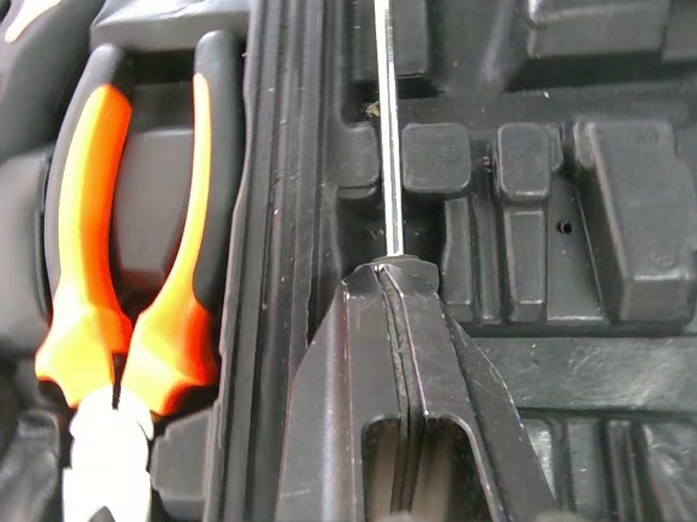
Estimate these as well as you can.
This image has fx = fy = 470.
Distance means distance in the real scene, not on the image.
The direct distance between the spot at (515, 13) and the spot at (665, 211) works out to 0.07 m.
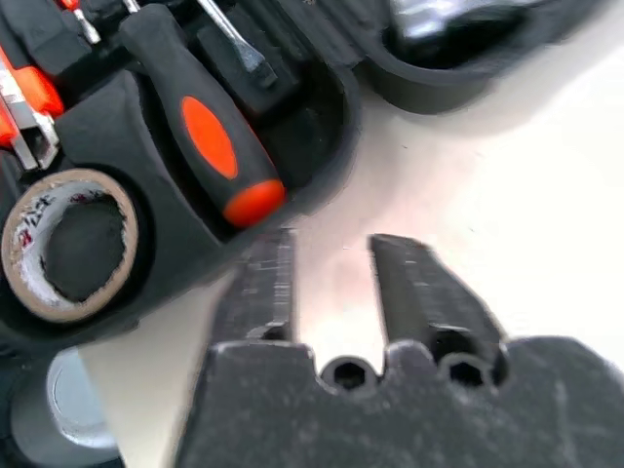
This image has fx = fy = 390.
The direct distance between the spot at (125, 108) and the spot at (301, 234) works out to 0.08 m.
